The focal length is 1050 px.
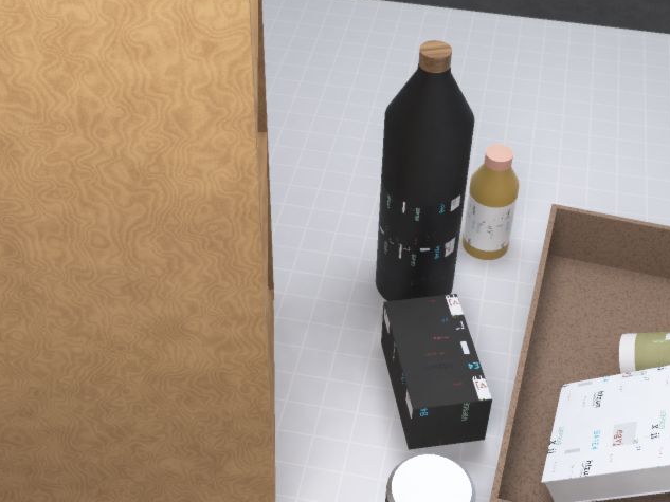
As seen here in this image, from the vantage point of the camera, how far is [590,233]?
1.18 m

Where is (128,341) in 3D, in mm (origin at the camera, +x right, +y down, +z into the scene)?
(-146, 64, 742)

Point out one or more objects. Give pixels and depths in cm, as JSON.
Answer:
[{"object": "box", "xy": [434, 372], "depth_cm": 101.1}, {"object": "bottle", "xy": [491, 205], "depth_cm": 115.6}]

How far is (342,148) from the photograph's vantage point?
1.36 meters

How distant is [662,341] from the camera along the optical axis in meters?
1.04

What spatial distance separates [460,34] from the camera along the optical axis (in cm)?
155.3

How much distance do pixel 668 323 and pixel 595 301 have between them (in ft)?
0.27

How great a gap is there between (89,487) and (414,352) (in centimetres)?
33.7

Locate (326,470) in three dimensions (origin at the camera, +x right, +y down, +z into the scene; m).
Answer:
(-0.008, 0.211, 1.008)

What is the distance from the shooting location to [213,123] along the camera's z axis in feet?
2.00

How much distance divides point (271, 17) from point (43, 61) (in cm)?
103.6

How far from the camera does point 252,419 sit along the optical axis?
813 mm

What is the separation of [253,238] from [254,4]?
18.6 centimetres

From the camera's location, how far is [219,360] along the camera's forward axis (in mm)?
762

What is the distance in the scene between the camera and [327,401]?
3.503 feet
